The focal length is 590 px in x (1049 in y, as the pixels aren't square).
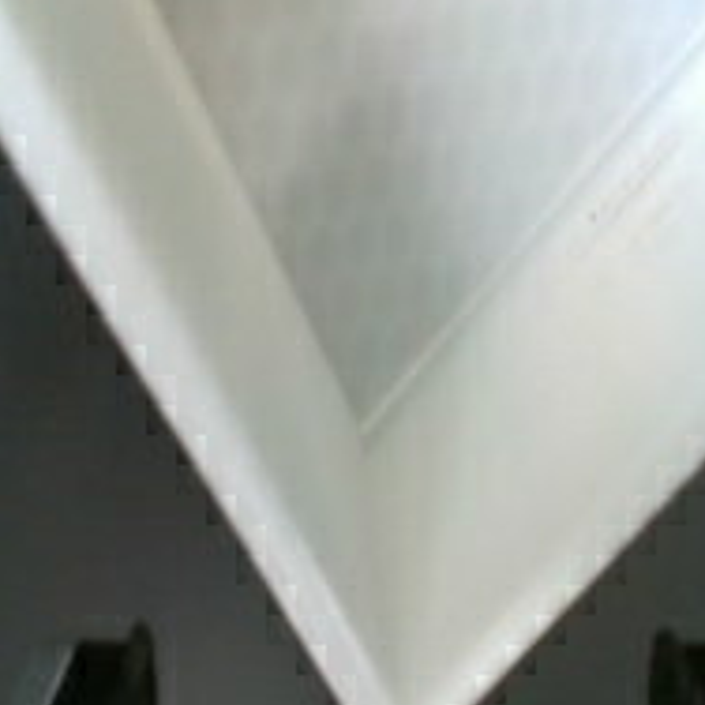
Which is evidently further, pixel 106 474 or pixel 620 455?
pixel 106 474

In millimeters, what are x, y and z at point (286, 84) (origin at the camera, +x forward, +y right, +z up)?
(90, -10, 23)

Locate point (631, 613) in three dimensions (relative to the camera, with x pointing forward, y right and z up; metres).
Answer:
(0.133, 0.063, -0.033)

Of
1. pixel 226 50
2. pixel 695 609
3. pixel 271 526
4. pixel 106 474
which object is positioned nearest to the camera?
pixel 271 526

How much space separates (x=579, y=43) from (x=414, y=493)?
0.05 meters

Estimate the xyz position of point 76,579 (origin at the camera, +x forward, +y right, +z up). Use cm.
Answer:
(11.3, -5.2, -2.4)

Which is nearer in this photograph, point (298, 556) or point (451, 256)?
point (298, 556)

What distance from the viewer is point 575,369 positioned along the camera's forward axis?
0.08 metres

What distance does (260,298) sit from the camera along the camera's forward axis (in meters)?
0.08

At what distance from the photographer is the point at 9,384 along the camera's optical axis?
0.10 metres

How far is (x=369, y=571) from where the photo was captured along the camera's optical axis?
0.266ft

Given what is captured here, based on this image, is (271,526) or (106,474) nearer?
(271,526)

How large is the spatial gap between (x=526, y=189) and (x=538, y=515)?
0.04 metres

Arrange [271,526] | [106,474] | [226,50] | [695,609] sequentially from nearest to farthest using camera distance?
[271,526] < [226,50] < [106,474] < [695,609]

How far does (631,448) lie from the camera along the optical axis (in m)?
0.07

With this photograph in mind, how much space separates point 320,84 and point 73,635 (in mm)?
78

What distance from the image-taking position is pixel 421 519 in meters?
0.09

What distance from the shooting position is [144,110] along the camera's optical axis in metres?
0.07

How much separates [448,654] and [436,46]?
5.1 cm

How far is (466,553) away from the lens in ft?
0.26

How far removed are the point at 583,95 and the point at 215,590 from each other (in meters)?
0.09

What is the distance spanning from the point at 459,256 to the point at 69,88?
64 mm

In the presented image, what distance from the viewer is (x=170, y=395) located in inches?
2.22
